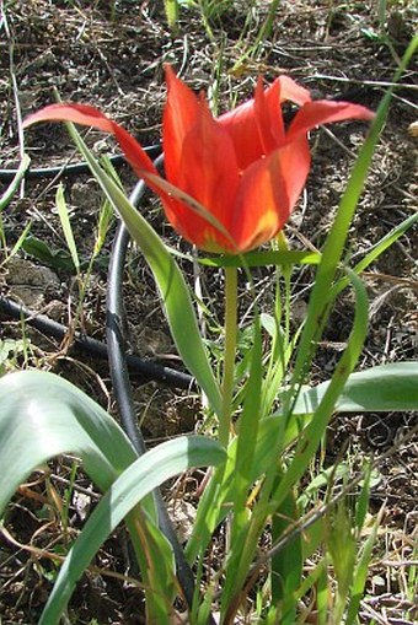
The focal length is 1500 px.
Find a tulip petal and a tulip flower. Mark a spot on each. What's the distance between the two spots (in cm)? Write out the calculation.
Tulip petal: pixel (205, 183), depth ≈ 50.7 cm
Tulip flower: pixel (224, 159), depth ≈ 50.6 cm
Difference in the image plane ≈ 1.0 cm
Depth difference = 50.7 - 50.6 = 0.1 cm
Total distance = √(difference in the image plane² + depth difference²) = √(1.0² + 0.1²) = 1.0 cm
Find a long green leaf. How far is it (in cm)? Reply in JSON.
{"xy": [164, 281], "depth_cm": 54.4}
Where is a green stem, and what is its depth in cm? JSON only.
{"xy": [229, 353], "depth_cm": 55.0}
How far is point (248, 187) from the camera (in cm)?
50.3
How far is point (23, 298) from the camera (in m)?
0.79
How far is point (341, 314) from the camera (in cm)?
78.8
